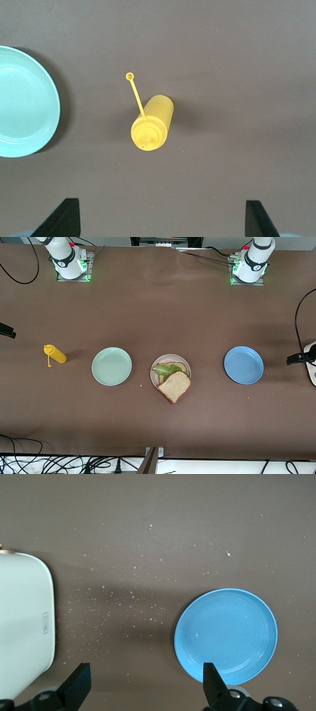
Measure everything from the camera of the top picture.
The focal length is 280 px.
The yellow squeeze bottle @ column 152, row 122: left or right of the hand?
Left.
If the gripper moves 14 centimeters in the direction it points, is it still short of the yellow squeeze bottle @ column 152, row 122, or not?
Yes.
